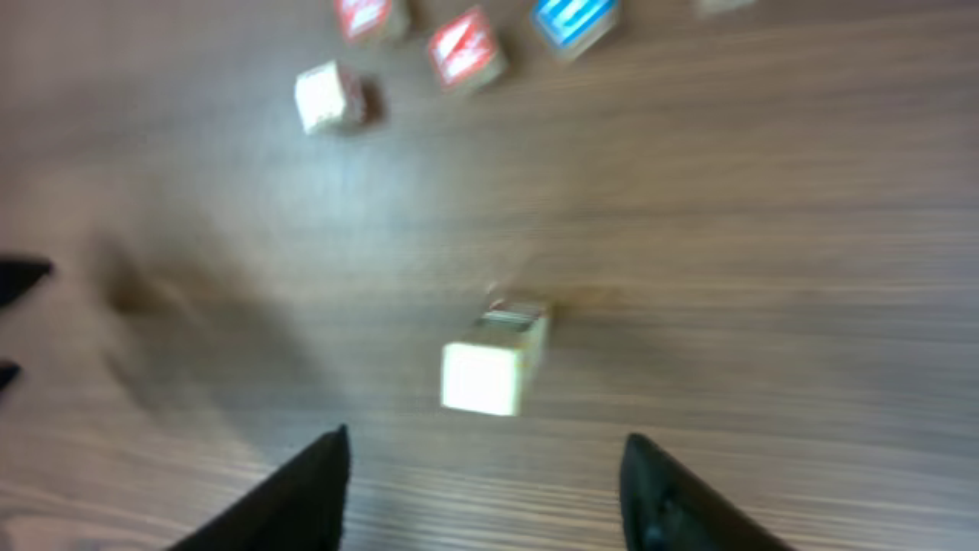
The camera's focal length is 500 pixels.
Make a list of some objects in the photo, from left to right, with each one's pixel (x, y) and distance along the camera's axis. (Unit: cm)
1. white block: [328, 95], 31.6 cm
2. red and white block: [465, 54], 29.1 cm

